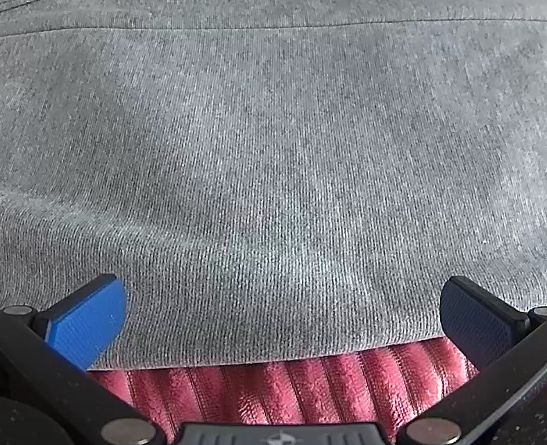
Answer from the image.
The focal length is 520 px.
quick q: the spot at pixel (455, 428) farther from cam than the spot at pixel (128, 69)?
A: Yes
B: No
B: No

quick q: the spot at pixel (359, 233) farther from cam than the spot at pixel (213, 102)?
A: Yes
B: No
B: No

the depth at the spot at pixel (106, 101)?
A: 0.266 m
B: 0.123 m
A: 0.266 m

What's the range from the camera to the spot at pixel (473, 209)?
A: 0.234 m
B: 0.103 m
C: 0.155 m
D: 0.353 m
A: 0.234 m

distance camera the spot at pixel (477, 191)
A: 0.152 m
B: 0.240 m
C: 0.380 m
B: 0.240 m

